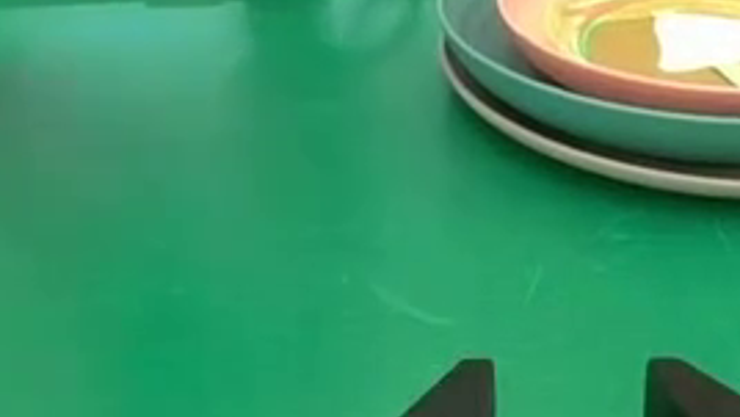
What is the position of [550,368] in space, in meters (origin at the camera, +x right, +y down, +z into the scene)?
(0.056, 0.049, 0.270)

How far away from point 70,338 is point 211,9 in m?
0.275

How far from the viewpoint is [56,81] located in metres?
0.468

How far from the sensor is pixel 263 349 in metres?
0.291

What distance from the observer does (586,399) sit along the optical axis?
25.9cm

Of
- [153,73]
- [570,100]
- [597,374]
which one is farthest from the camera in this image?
[153,73]

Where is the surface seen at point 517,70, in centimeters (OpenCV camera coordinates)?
(6.4, -5.8, 37.7)

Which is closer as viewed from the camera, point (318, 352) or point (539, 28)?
point (318, 352)

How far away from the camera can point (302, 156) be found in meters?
0.388

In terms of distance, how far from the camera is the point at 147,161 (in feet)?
1.299

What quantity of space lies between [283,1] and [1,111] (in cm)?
17.0

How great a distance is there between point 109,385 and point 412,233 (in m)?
0.117

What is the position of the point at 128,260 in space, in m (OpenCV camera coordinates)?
(-0.086, 0.019, 0.338)

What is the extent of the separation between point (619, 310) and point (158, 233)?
0.572ft

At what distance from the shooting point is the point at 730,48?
0.413 m

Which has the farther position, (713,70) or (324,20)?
(324,20)

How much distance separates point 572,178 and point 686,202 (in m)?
0.046

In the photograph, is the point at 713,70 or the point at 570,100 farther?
the point at 713,70

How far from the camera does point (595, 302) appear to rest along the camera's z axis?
29.4cm

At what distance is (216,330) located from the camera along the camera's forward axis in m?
0.301

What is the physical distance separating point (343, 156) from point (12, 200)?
13.4cm

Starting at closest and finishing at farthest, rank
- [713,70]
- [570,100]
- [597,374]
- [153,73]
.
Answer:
1. [597,374]
2. [570,100]
3. [713,70]
4. [153,73]

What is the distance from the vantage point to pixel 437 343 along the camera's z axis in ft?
0.935
